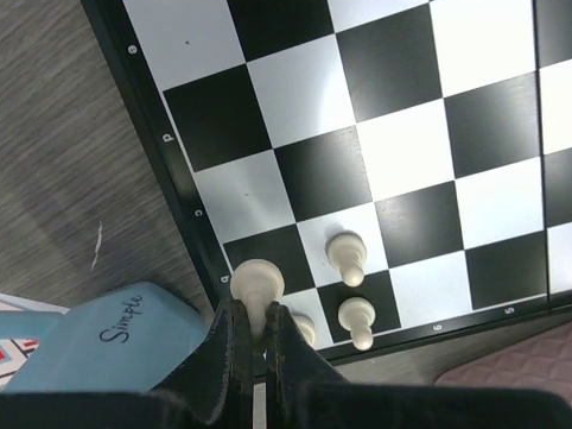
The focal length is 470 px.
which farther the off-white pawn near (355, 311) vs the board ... The off-white pawn.
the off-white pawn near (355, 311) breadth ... 0.5in.
